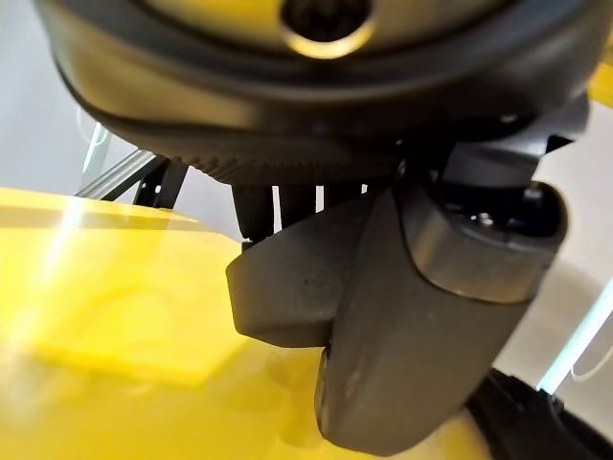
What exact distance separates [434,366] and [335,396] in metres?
0.027

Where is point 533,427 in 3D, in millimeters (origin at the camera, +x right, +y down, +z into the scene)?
(99, 86, 134)

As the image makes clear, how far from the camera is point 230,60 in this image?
0.042 meters

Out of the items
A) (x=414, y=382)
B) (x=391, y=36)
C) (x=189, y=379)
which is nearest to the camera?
(x=391, y=36)

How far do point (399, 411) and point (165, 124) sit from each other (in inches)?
3.17

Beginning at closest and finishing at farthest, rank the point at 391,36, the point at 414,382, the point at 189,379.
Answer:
the point at 391,36 < the point at 414,382 < the point at 189,379

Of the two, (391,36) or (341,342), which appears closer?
(391,36)

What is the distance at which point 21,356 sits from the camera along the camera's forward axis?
0.085 meters

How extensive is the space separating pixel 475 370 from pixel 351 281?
32mm

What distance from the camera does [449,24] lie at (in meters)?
0.040

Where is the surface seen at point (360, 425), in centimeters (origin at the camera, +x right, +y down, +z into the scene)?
(1.0, 4.8, 7.6)

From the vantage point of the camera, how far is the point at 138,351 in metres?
0.105

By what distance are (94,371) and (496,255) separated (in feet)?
0.377

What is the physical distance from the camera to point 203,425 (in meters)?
0.086

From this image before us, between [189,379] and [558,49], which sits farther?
[189,379]

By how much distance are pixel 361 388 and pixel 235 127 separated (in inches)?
2.45

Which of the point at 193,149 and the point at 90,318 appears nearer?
the point at 193,149

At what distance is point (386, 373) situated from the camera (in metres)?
0.065

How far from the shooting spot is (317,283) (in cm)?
8.2

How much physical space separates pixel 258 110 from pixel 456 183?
0.123ft

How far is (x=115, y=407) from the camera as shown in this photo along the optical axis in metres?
0.081

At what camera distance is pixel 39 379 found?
0.081 meters

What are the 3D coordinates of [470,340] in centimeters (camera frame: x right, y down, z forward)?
(3.0, 2.0, 5.8)
